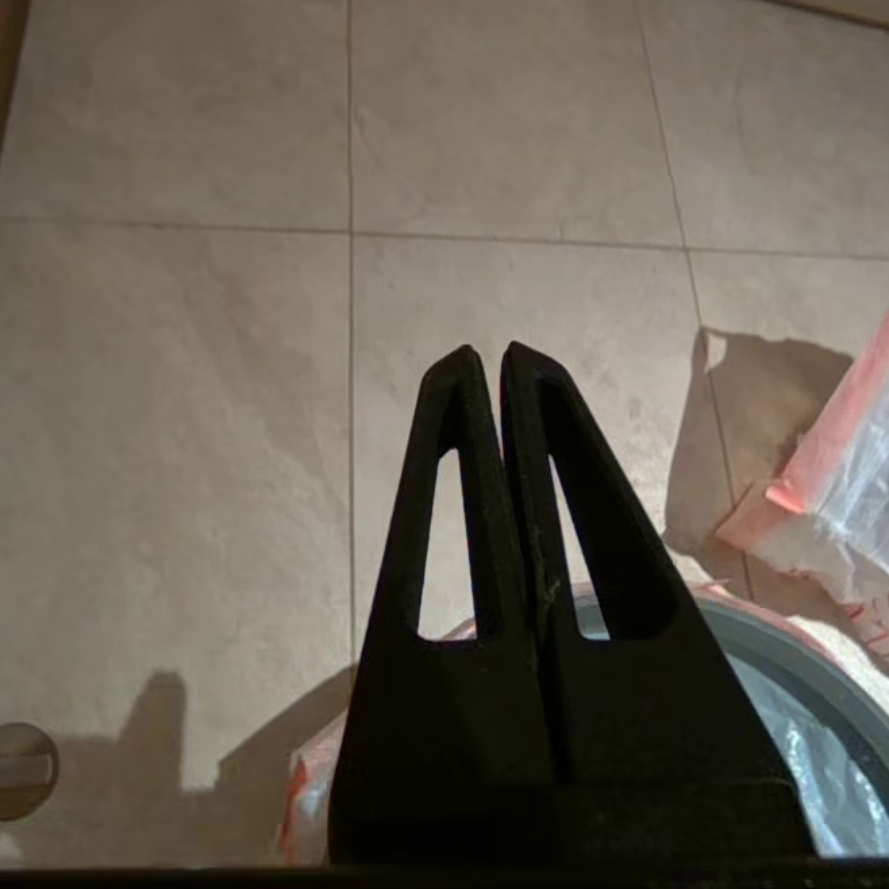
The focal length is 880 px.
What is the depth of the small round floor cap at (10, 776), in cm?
54.2
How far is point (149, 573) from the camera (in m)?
0.644
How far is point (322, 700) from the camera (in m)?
0.619
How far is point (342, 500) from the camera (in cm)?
68.7
